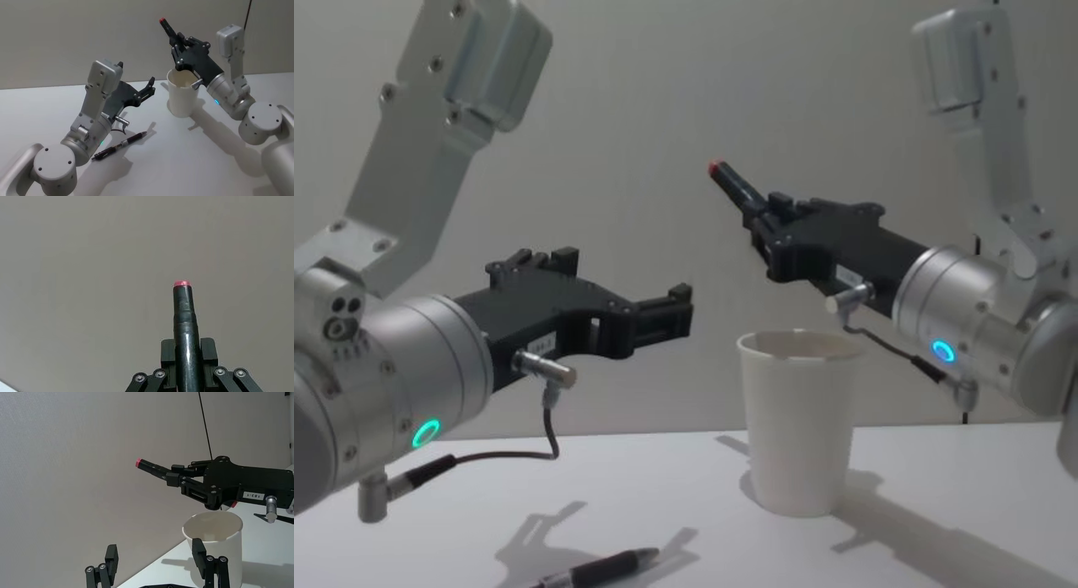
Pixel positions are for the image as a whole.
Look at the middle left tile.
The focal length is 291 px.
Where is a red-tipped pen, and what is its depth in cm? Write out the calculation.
Pixel: (187, 331)
Endpoints: (174, 345), (199, 343)
Apparent size = √((199 - 174)² + (345 - 343)²) = 25 px
True size ≈ 1.3 cm
Distance from the camera = focal length × true size / apparent size = 291 × 1.3 / 25 = 15.1 cm
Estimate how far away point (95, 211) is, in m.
0.338
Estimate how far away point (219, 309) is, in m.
0.284
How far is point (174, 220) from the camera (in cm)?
29.6
